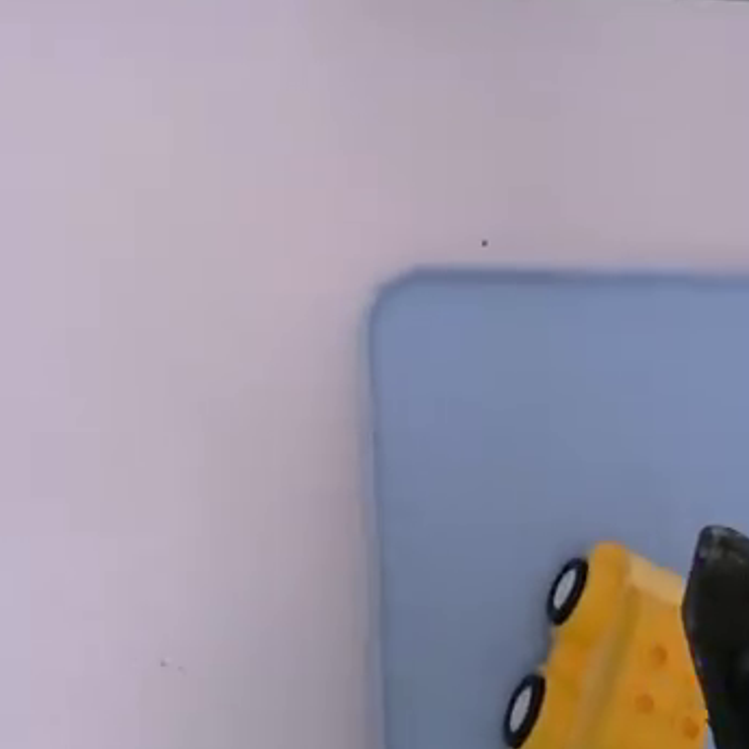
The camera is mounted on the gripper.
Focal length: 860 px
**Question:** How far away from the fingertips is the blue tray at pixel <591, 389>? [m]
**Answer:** Measured from the fingertips, the blue tray at pixel <591, 389> is 0.326 m away.

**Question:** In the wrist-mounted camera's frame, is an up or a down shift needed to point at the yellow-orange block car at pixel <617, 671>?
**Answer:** Pointing the TCP at the yellow-orange block car at pixel <617, 671> means moving it in the image down.

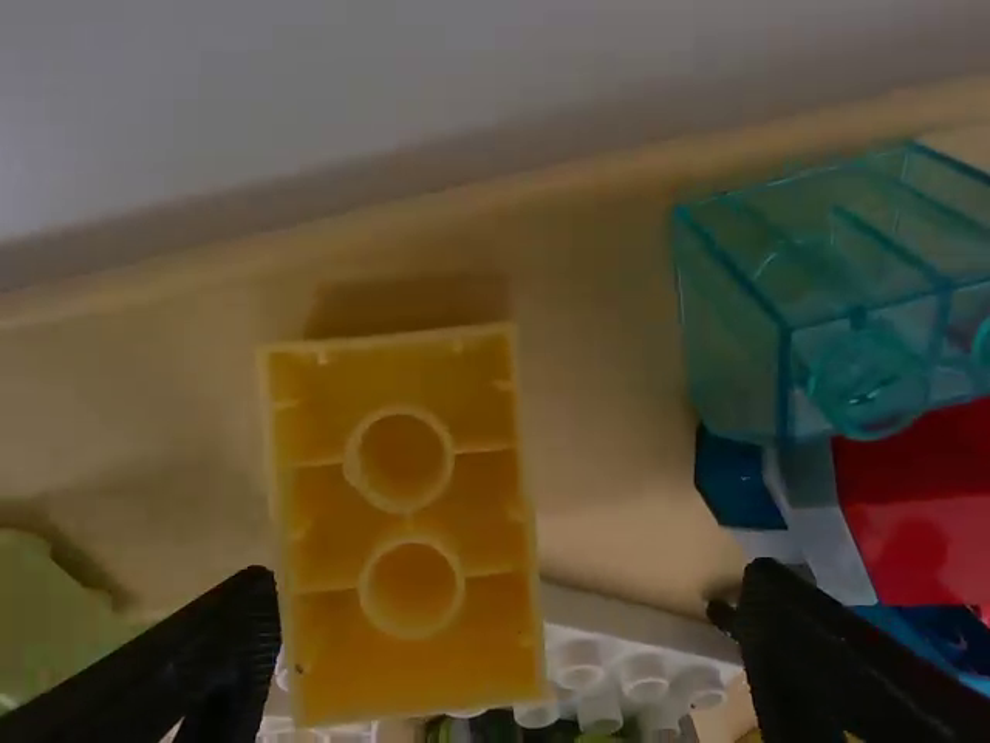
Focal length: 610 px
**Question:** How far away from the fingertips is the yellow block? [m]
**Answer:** Measured from the fingertips, the yellow block is 0.026 m away.

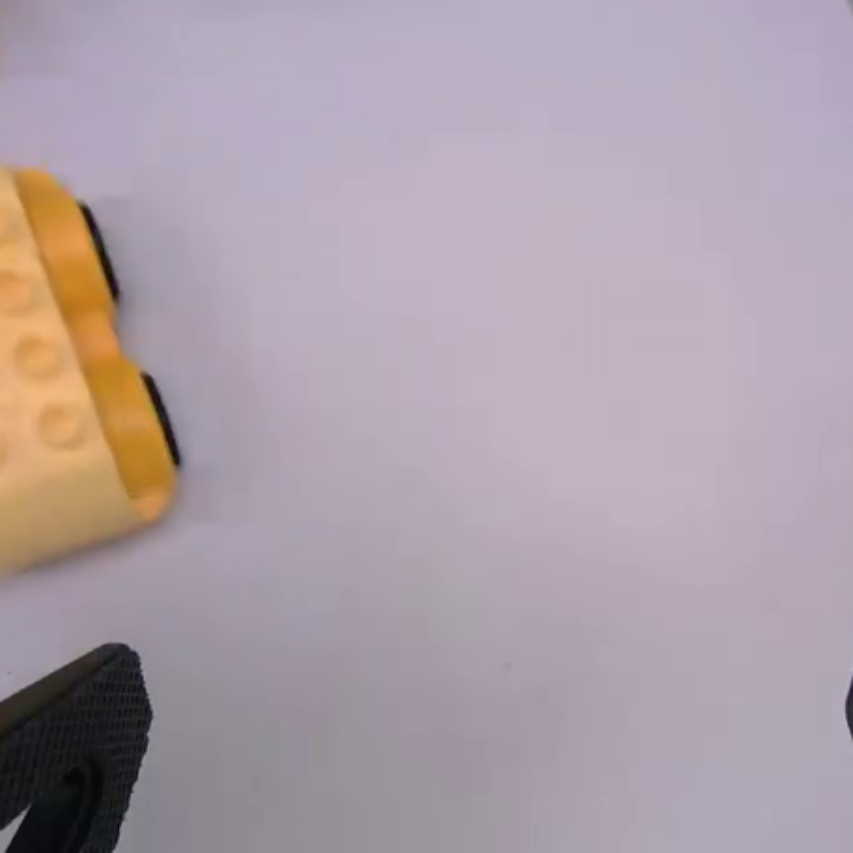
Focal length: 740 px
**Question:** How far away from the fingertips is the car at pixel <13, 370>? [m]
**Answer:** Measured from the fingertips, the car at pixel <13, 370> is 0.128 m away.

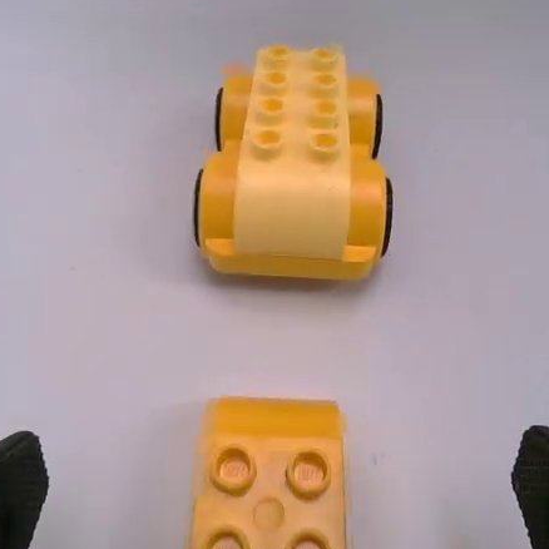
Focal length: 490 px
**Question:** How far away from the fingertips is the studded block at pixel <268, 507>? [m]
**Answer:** Measured from the fingertips, the studded block at pixel <268, 507> is 0.012 m away.

